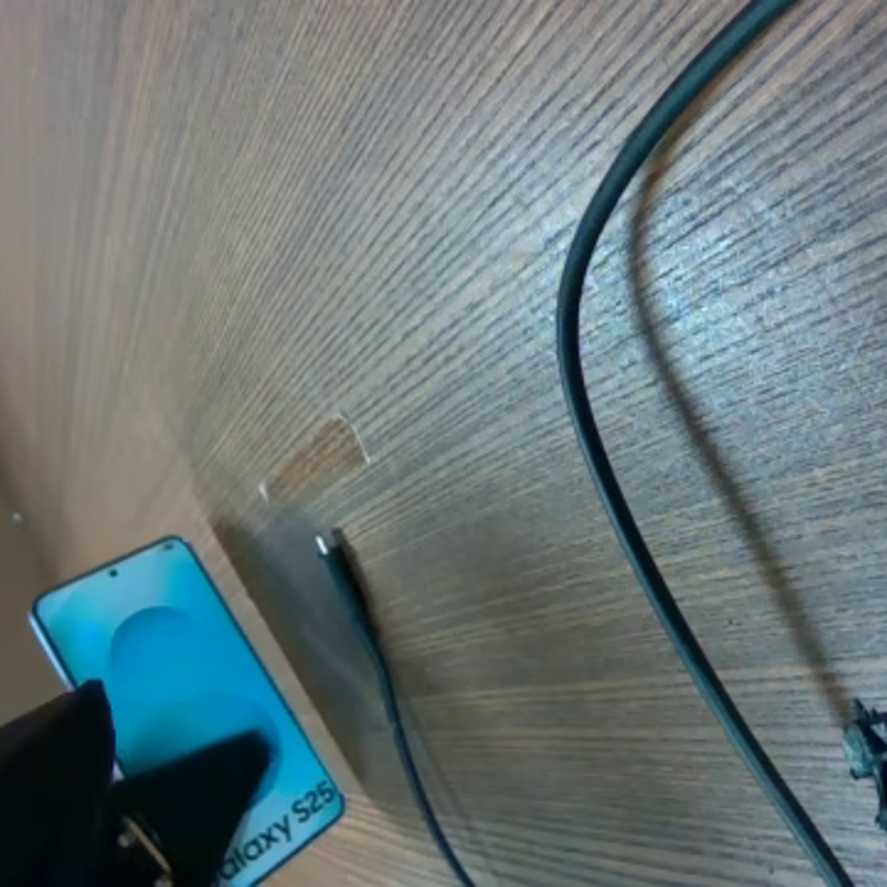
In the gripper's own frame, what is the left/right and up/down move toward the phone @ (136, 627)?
15.0 centimeters left and 13.4 centimeters down
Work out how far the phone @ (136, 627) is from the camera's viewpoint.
32.7 centimeters
